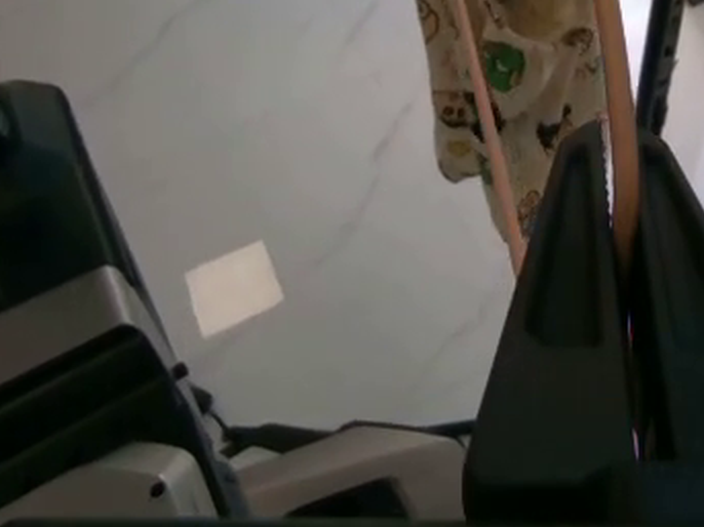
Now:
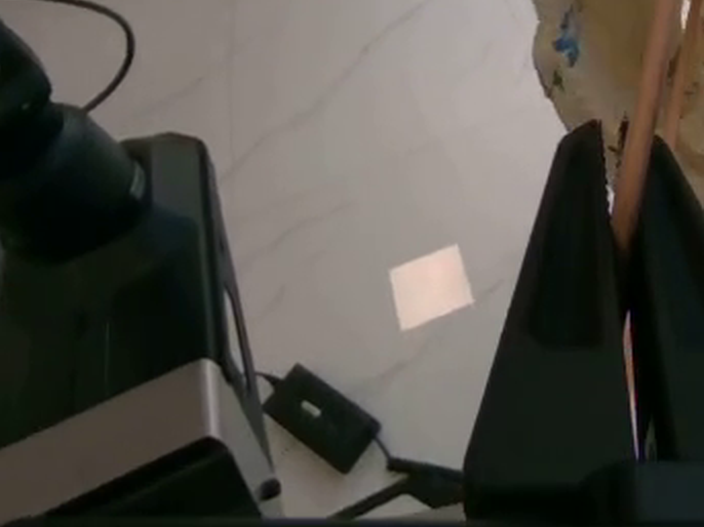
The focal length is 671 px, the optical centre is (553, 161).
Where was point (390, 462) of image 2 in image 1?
[227, 429]
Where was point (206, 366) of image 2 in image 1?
[108, 271]
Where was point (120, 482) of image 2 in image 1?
[36, 372]
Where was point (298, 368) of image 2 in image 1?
hidden
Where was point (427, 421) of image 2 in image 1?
[263, 387]
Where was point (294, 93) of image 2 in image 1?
[83, 70]
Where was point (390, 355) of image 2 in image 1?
[218, 329]
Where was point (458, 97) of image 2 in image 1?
[275, 74]
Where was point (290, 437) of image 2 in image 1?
hidden
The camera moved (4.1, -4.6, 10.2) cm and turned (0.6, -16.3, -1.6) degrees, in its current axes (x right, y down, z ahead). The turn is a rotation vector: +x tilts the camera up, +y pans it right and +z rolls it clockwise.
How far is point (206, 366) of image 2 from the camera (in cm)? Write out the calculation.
Same point in image 1: (108, 271)
Lens distortion: small
Corrected for the turn = (108, 271) rotated by (-0.6, 16.3, 1.6) degrees = (342, 255)
Disparity in x = 342 - 206 = 136 px
Pixels from centre = 342 - 553 = -211 px
Depth = (focal length * move right - pixels from centre * move ahead) / disparity = (671 * 4.1 - (-211) * 10.2) / 136 = (2751.1 - (-2152.2)) / 136 = 4903.3 / 136 = 36.1 cm
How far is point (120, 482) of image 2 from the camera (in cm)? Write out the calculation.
Same point in image 1: (36, 372)
Lens distortion: too large to triangulate
Estimated depth: about 33.4 cm
